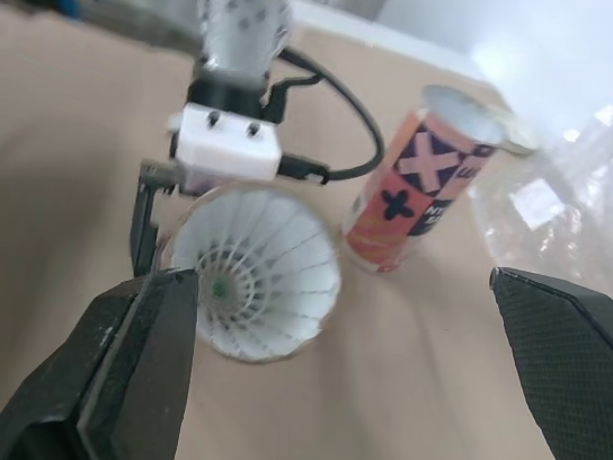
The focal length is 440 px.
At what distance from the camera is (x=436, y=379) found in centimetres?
32.7

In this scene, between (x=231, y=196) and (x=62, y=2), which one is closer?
(x=231, y=196)

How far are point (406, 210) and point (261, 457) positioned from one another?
0.643 ft

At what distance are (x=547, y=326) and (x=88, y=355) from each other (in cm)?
7.7

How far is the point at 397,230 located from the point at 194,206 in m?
0.210

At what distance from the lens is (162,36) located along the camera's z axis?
0.830 ft

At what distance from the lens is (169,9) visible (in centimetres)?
24.1

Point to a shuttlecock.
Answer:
(259, 271)

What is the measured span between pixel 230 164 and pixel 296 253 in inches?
2.00

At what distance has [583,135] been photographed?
48.4 centimetres

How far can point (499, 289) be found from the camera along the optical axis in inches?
3.94

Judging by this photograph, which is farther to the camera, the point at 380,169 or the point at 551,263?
the point at 551,263

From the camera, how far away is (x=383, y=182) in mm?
333

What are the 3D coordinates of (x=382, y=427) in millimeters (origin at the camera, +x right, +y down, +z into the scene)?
(49, 129, 282)

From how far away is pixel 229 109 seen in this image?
0.801 feet

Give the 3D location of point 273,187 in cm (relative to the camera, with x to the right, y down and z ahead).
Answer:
(-1.3, -1.7, 17.5)

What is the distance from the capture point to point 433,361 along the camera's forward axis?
33.8 cm

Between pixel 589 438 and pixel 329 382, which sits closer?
pixel 589 438
